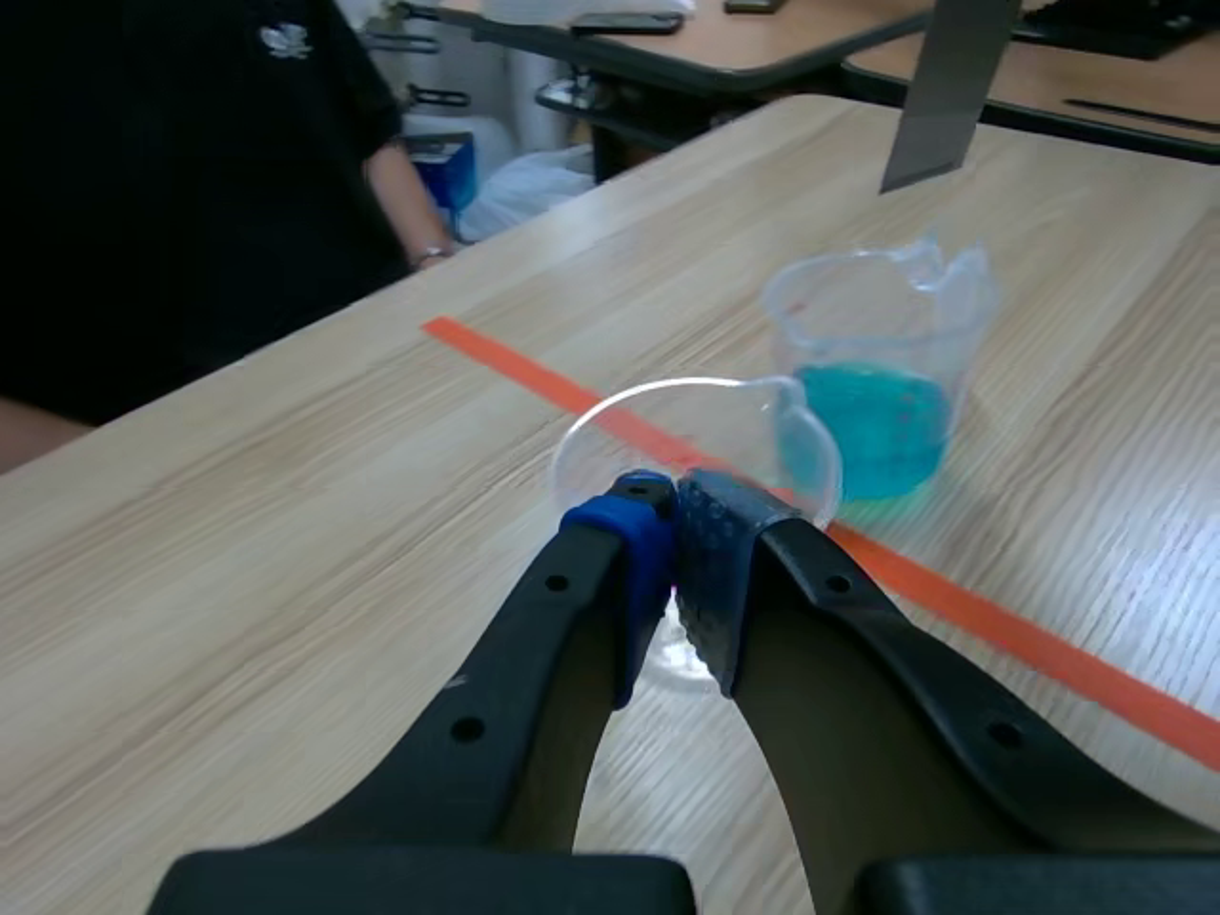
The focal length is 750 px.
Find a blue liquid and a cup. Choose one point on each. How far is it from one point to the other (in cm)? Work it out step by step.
Blue liquid: pixel (887, 418), depth: about 30.6 cm
Cup: pixel (862, 361), depth: about 29.3 cm
Gap in the image plane: about 2.6 cm
Depth gap = 30.6 - 29.3 = 1.3 cm
Straight-line distance = sqrt(gap in the image plane^2 + depth gap^2) = sqrt(2.6^2 + 1.3^2) = 2.9 cm
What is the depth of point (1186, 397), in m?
0.39
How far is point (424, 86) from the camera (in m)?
2.30
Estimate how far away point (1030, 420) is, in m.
0.38
